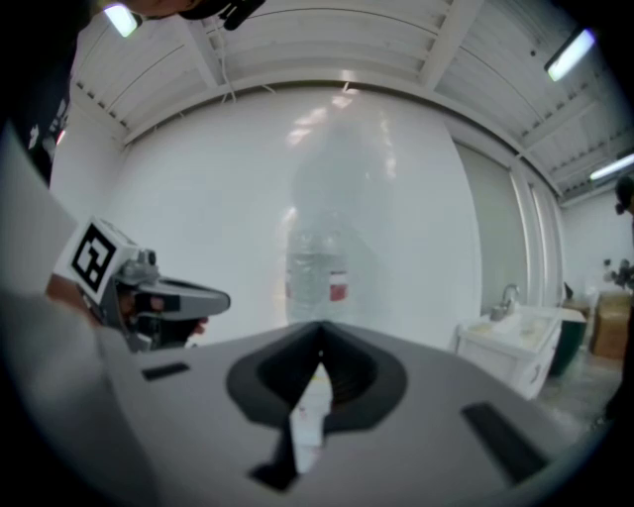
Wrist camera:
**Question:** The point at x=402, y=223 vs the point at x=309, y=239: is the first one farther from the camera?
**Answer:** yes

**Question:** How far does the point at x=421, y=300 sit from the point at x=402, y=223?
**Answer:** 44 cm

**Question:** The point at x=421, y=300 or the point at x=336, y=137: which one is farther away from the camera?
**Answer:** the point at x=336, y=137

